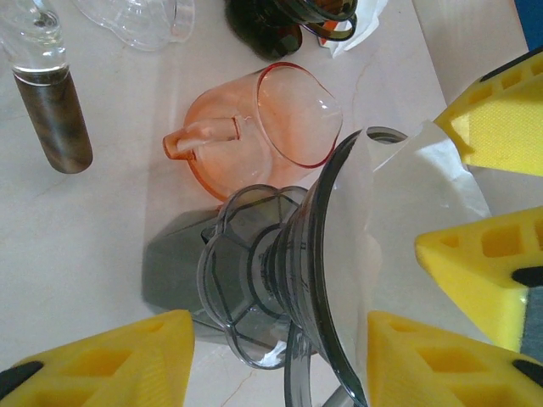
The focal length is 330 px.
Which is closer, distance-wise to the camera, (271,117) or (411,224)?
(411,224)

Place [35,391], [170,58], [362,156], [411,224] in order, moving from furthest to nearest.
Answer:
[170,58]
[411,224]
[362,156]
[35,391]

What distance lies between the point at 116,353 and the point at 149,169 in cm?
18.8

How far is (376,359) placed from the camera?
0.080m

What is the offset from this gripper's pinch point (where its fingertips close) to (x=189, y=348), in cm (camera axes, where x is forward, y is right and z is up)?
(-0.3, -2.4, -0.5)

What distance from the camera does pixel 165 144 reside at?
8.10 inches

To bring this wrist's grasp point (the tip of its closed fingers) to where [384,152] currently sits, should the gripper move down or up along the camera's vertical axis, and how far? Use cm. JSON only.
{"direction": "up", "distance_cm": 5.4}

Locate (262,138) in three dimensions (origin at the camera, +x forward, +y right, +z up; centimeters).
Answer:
(20.4, -0.6, 3.9)

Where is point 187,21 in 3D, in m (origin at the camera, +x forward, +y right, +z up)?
(0.285, -0.072, 0.156)

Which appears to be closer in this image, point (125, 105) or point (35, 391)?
point (35, 391)

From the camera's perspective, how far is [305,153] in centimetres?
22.2

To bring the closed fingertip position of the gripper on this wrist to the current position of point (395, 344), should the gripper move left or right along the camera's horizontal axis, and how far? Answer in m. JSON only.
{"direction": "right", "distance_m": 0.025}

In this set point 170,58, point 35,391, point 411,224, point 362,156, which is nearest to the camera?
point 35,391

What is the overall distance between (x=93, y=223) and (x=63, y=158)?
0.189 ft

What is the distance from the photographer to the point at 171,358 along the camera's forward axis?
77 millimetres

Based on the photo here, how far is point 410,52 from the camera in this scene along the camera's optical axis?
1.801ft

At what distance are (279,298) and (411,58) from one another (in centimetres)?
53.5

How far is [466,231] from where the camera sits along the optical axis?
104 mm

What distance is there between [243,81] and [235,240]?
11.4 centimetres

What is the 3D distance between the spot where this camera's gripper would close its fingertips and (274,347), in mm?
74

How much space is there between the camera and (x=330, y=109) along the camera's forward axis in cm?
24.6

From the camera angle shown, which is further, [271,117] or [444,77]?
[444,77]

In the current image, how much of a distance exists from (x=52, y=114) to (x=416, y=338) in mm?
163

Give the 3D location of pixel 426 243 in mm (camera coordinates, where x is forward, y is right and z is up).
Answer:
(111, 52, -14)

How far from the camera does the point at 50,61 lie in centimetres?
12.6

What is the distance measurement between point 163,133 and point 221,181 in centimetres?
5.7

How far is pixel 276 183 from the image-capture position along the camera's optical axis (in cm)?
22.9
